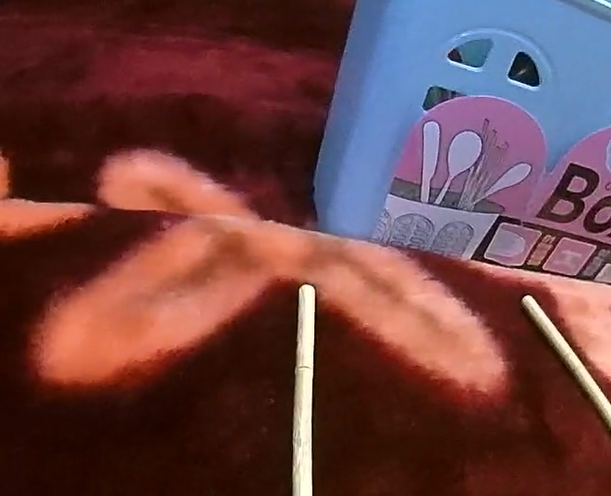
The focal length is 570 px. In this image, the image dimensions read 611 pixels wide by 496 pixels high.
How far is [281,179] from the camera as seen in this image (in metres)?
0.241

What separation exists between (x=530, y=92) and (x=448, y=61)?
2.8 cm

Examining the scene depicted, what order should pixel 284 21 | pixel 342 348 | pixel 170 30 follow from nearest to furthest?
pixel 342 348
pixel 170 30
pixel 284 21

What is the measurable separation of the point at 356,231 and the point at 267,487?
108 millimetres

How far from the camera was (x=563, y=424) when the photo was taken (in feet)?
0.510

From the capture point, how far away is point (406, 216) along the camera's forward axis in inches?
7.91

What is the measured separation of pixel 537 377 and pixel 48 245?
15.9 cm

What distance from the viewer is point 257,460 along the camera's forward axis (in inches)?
5.08

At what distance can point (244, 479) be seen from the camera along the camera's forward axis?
0.409 feet

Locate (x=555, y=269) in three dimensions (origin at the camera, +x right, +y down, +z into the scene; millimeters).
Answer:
(102, 5, 220)

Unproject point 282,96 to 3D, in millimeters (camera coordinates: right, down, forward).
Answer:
(-11, -74, 272)

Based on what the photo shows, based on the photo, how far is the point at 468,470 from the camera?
0.138 m

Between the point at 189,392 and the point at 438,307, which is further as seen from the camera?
the point at 438,307

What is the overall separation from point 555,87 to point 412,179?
0.058m

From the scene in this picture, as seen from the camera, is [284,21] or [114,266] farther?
[284,21]

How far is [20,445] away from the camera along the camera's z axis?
0.389 ft

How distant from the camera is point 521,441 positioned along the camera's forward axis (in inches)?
5.80

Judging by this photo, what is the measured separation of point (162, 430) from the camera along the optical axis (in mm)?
130

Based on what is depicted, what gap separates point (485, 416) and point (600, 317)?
84 millimetres

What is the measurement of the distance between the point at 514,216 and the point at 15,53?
258mm

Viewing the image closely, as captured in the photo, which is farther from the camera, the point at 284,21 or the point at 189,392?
the point at 284,21

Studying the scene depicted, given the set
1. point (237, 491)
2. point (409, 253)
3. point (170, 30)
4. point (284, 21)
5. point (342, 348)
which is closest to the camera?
point (237, 491)

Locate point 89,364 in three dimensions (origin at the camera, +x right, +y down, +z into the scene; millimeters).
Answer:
(-56, 28, 139)
